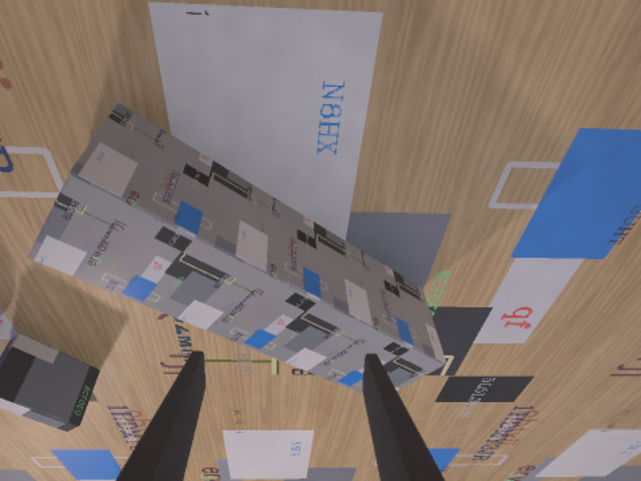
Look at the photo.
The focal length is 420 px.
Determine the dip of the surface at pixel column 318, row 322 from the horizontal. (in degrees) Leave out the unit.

0

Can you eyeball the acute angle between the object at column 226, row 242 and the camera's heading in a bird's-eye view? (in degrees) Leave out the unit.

46

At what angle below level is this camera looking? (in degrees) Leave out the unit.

48

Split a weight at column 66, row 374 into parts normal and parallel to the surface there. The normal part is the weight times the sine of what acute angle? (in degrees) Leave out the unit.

0

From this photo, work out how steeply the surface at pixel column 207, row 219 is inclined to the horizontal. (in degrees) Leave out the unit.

90

